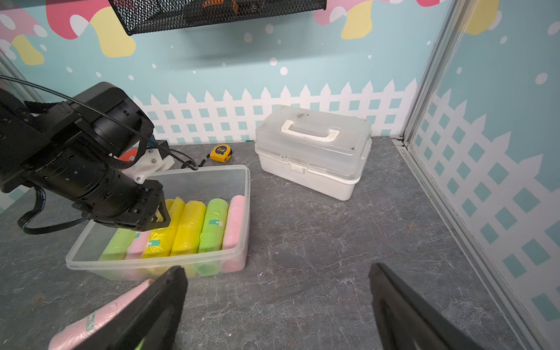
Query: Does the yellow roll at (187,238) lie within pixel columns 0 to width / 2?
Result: Yes
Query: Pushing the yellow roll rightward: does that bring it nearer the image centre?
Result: Yes
